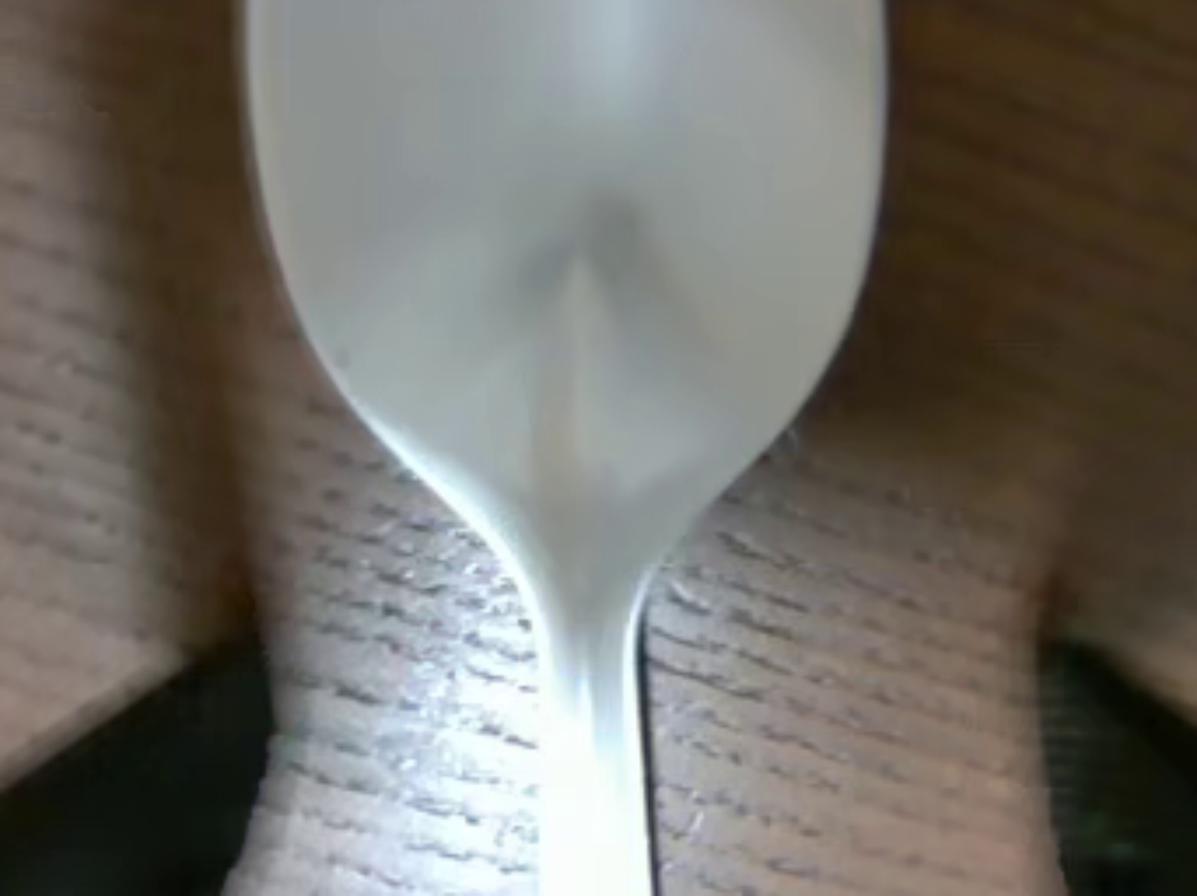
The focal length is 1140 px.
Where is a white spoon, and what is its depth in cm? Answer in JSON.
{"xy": [565, 33], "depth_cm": 7.0}
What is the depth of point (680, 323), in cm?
7.7
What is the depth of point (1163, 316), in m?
0.087
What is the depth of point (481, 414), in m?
0.078
